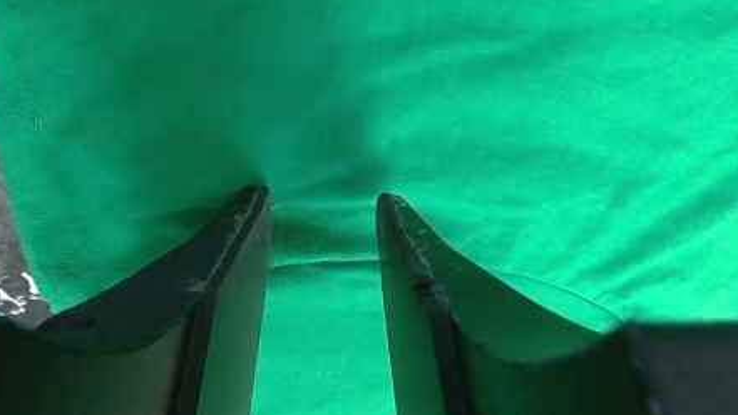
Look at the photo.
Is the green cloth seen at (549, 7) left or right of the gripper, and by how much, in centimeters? Right: 4.9cm.
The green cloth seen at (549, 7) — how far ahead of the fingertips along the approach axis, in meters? 0.027m.
